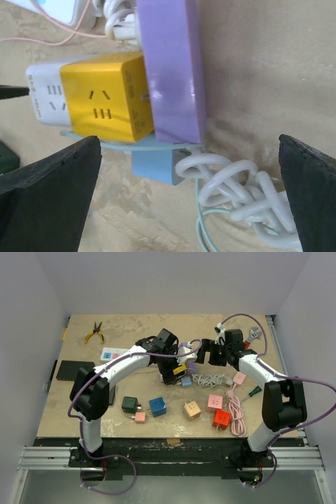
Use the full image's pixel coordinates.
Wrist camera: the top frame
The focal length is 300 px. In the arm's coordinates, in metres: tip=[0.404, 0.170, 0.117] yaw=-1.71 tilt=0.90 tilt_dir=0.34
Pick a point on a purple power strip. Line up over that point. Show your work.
Purple power strip: pixel (166, 25)
Where the gripper would land: (253, 120)
Offset right in the image ≈ -0.032 m
Offset up in the image ≈ 0.064 m
Image right, in the arm's axes = (cos(yaw), sin(yaw)) = (cos(-1.71), sin(-1.71)) = (-0.139, -0.990)
Image up, in the arm's axes = (-sin(yaw), cos(yaw)) = (0.990, -0.139)
Move = offset right × image right + offset up × image up = -0.032 × (-0.139, -0.990) + 0.064 × (0.990, -0.139) = (0.068, 0.023) m
New position = tip + move = (0.404, 0.170) + (0.068, 0.023) = (0.472, 0.193) m
Distance to move = √(0.068² + 0.023²) = 0.072 m
Already lined up (within 0.02 m)? 0.072 ≥ 0.02, so no
